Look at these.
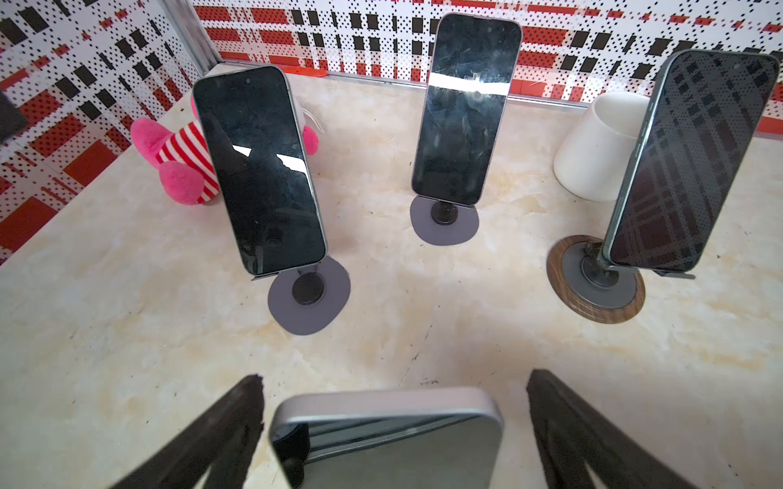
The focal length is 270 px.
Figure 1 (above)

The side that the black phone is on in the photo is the right.
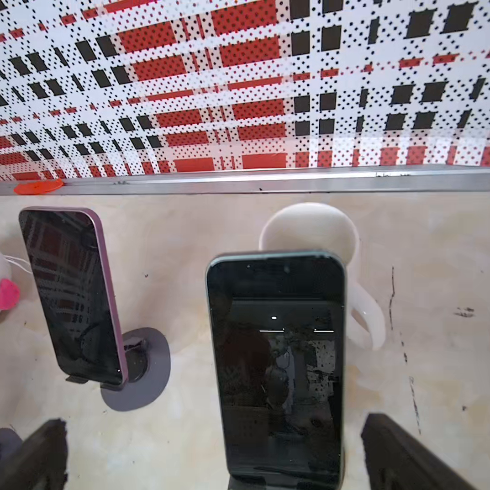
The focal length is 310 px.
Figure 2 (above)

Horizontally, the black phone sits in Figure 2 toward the left.
